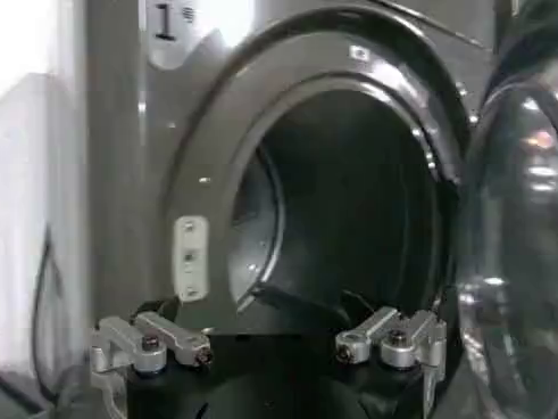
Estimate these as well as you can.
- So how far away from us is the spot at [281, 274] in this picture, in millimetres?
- 1153mm
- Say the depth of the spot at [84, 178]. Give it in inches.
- 13.0in
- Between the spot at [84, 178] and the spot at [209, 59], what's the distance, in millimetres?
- 163mm
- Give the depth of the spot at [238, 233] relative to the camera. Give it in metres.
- 1.178m
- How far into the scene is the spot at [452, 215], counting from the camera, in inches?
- 24.9in
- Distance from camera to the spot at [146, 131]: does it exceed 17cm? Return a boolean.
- true
